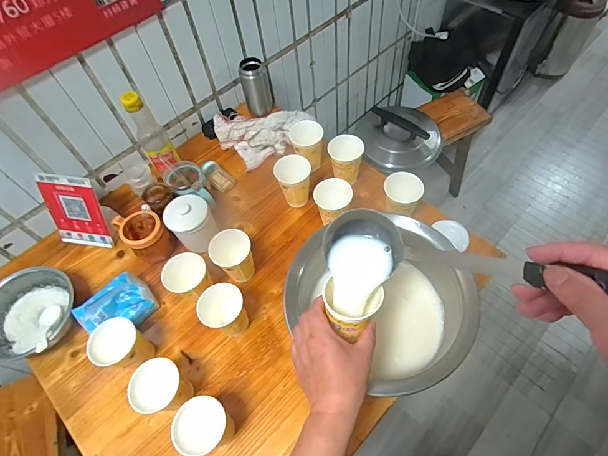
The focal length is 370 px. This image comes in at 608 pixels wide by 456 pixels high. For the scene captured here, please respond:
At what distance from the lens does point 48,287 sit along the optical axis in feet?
2.620

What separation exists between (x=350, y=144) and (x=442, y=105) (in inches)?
30.36

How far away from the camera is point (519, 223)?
154.9 cm

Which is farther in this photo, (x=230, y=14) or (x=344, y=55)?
(x=344, y=55)

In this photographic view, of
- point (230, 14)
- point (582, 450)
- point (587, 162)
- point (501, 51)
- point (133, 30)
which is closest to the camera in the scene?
point (133, 30)

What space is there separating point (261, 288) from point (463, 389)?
2.880 ft

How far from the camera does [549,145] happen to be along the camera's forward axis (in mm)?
1746

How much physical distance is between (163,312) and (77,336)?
0.173 meters

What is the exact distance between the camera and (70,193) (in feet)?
2.596

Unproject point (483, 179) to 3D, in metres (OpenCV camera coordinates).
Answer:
(0.821, -0.220, 1.662)

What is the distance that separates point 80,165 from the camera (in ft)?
2.801

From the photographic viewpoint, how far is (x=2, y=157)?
0.744 metres

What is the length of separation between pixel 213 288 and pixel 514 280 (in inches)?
19.14

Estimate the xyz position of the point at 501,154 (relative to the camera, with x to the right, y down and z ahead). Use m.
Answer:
(0.929, -0.347, 1.710)

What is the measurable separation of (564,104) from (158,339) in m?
2.140

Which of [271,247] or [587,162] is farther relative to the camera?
[587,162]

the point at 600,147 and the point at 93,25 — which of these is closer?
the point at 93,25

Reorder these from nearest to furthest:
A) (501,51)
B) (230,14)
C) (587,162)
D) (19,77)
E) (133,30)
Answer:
(19,77), (133,30), (230,14), (501,51), (587,162)

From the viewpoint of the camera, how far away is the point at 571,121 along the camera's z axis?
1801mm

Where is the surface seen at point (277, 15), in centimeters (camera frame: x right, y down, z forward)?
(-6.8, -55.8, 98.9)

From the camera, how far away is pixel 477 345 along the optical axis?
1.279m

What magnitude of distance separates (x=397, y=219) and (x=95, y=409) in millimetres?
631

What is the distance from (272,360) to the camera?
0.691m
